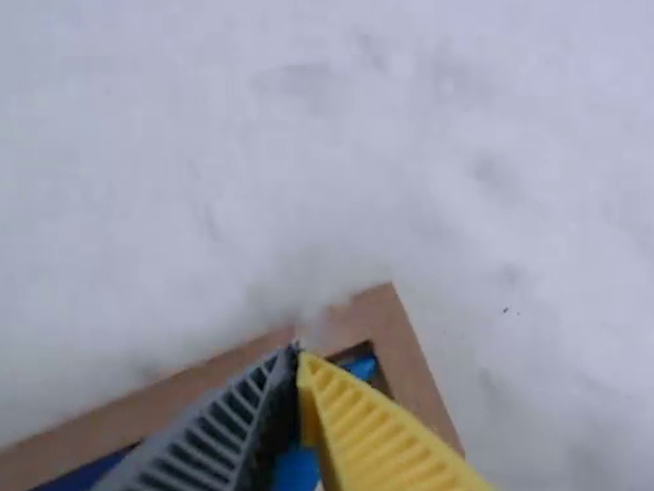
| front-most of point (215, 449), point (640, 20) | Point (215, 449). |
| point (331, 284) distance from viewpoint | 5.4 inches. |
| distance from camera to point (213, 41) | 5.5 inches. |
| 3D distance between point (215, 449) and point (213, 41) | 3.7 inches. |
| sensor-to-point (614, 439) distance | 5.6 inches. |
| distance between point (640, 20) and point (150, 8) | 4.9 inches. |
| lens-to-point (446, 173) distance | 5.7 inches. |
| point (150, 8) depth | 5.5 inches. |
